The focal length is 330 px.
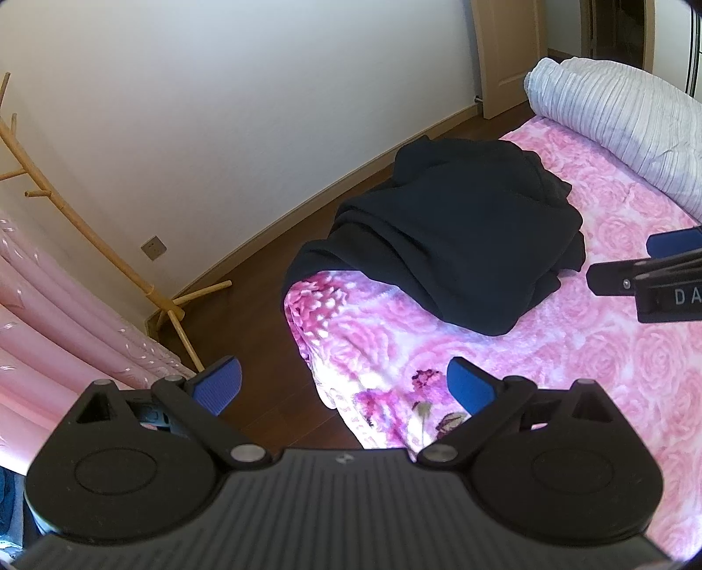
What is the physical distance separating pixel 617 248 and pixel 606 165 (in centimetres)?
24.8

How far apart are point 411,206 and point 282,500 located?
433 millimetres

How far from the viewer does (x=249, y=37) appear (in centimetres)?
88.8

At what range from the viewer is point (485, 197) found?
0.397 metres

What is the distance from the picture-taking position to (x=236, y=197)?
1311 millimetres

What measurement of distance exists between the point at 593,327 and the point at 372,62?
1347 millimetres

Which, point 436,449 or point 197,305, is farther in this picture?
point 197,305

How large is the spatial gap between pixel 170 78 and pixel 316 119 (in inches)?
25.35

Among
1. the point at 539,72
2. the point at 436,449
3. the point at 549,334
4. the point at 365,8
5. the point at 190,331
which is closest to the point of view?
the point at 436,449

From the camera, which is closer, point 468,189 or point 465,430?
point 465,430

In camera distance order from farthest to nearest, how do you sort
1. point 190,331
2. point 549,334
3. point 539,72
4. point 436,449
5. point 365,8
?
point 190,331 → point 365,8 → point 539,72 → point 549,334 → point 436,449

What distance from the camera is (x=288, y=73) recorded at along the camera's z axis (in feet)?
3.480

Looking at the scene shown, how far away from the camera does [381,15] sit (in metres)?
1.043

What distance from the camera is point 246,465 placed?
0.056m

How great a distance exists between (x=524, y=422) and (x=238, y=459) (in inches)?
3.04

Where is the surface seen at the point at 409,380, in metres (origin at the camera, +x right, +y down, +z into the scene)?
(0.080, 0.123, 0.386)

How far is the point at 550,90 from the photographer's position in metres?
0.558

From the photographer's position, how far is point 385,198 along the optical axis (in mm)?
469

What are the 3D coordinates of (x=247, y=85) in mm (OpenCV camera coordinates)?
(-368, -739, 1019)

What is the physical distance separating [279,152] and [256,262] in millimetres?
534

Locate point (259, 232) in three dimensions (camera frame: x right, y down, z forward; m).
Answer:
(-0.406, -0.232, 1.487)

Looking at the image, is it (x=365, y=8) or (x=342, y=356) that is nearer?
(x=342, y=356)

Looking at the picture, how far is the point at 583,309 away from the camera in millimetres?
374
